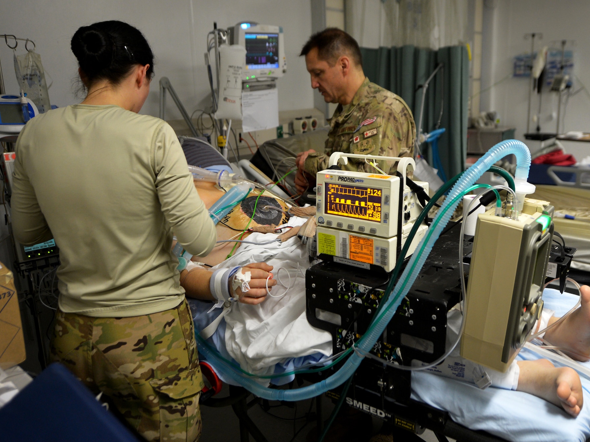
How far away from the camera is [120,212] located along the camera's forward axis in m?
1.13

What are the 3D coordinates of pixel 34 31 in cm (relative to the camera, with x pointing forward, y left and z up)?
(244, 138, 101)

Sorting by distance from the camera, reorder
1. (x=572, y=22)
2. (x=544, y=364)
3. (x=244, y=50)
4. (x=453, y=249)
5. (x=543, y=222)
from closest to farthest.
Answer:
(x=543, y=222)
(x=544, y=364)
(x=453, y=249)
(x=244, y=50)
(x=572, y=22)

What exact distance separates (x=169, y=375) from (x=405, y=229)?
2.52ft

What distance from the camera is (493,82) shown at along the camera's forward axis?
590 cm

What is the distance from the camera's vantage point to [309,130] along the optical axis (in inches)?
158

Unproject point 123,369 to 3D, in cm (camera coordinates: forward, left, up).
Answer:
(121, 45, -39)

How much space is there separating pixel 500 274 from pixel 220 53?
2309mm

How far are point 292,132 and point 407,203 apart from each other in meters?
2.90

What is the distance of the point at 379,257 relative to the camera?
1159 mm

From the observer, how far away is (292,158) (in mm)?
3078

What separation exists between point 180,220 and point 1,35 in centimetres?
182

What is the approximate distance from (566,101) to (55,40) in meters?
5.44

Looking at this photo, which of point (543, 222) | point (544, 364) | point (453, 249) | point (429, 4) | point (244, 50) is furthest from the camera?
point (429, 4)

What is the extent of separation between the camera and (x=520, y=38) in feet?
18.4

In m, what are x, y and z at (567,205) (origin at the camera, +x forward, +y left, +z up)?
(2.89, -1.77, 0.10)

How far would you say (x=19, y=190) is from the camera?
1240 mm

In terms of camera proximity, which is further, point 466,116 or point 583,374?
point 466,116

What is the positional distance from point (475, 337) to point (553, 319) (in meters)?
0.56

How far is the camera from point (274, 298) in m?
1.47

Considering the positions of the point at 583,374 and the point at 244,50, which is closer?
the point at 583,374

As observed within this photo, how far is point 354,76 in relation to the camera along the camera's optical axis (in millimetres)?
2404
